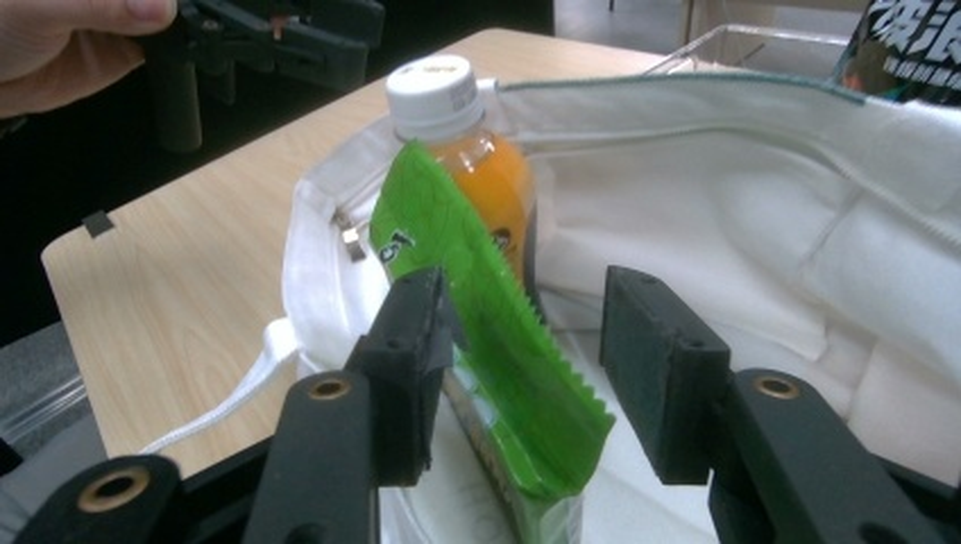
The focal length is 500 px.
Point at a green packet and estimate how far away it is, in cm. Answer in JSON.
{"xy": [536, 418], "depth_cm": 9.5}
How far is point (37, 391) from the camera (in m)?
1.201
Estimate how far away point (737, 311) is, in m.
0.247
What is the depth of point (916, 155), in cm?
13.5
